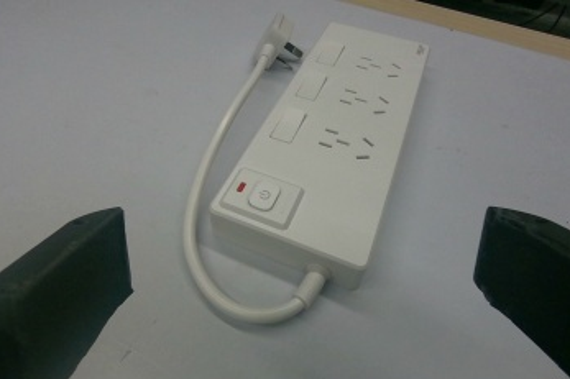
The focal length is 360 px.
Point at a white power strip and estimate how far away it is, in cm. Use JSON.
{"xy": [298, 207], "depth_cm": 18.7}
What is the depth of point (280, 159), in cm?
20.7
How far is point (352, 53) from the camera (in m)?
0.272
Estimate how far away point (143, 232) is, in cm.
20.5
